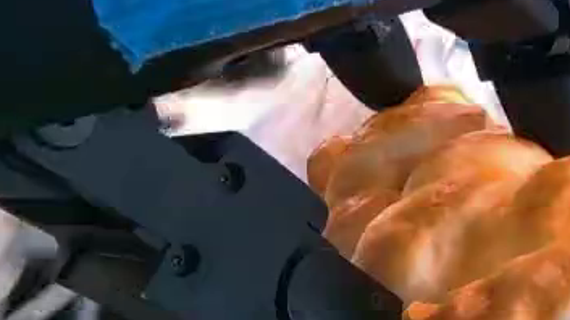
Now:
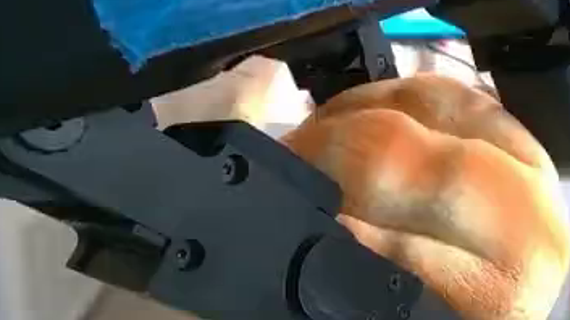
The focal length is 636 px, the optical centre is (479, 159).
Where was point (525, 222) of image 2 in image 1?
moved
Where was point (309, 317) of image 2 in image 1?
on the gripper
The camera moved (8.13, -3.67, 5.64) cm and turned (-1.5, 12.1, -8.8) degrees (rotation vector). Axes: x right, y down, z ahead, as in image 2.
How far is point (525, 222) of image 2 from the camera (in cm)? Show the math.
Same point in image 1: it moved, so can't triangulate
Depth by eye ≈ 14.1 cm
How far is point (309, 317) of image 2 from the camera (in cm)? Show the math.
Same point in image 1: it moves with the camera, so can't triangulate
Depth by eye ≈ 10.1 cm
